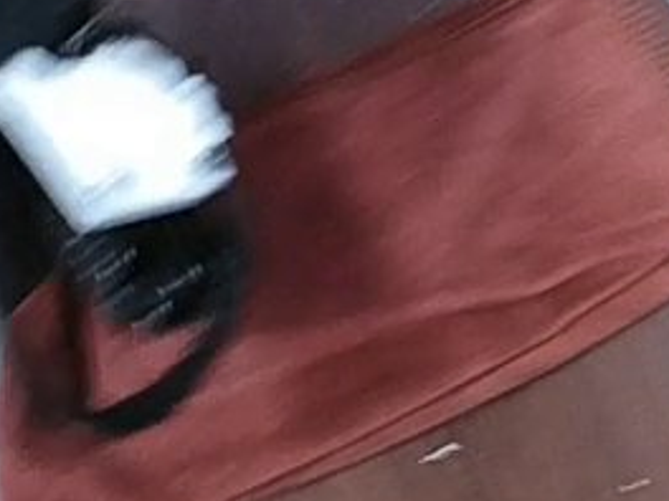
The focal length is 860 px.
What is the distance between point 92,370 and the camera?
30.6 centimetres

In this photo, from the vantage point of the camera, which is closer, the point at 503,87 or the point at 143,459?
the point at 143,459

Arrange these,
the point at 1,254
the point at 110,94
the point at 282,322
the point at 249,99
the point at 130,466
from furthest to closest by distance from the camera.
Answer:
the point at 249,99 → the point at 282,322 → the point at 130,466 → the point at 1,254 → the point at 110,94

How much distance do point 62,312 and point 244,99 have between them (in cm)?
11.6

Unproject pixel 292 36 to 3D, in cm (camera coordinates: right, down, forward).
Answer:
(-1.7, -9.3, 36.6)

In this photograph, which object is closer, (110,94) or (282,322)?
(110,94)

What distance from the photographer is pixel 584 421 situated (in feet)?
1.045

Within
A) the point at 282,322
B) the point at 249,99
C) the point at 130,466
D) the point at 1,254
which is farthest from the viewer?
the point at 249,99

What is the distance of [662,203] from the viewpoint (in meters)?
0.354

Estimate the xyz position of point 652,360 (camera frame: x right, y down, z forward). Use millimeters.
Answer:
(128, 45, 329)

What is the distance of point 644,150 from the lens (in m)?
0.361

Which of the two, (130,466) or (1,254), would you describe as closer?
(1,254)

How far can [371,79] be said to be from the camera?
1.177 ft

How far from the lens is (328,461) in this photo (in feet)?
1.004

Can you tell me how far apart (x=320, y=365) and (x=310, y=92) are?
0.114m

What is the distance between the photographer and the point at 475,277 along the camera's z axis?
0.334 metres

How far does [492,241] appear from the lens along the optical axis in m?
0.340

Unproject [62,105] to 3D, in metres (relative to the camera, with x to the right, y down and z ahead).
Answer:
(-0.071, -0.038, 0.216)

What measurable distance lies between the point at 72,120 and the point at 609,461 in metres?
0.231

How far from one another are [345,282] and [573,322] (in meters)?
0.092

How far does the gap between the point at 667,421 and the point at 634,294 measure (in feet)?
0.174

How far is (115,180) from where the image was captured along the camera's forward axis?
7.98 inches

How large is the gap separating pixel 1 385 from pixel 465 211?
0.634ft
